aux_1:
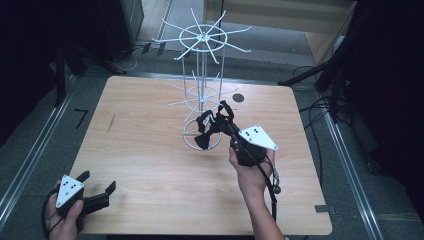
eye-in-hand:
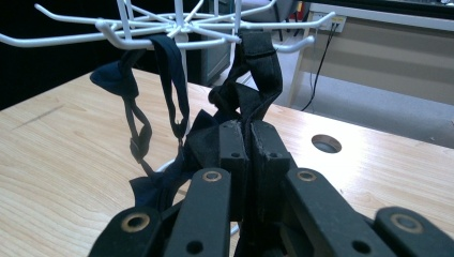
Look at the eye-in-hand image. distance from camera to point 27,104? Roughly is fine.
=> I'd say 44 centimeters.
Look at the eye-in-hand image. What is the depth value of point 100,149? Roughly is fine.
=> Looks like 35 centimeters.
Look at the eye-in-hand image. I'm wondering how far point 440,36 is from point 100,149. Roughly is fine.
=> Somewhere around 152 centimeters.
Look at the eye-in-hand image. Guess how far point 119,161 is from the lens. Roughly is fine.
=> Somewhere near 33 centimeters.
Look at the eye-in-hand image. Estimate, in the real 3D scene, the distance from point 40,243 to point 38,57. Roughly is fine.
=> I'd say 112 centimeters.
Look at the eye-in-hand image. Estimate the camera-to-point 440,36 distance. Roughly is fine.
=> Looks like 112 centimeters.
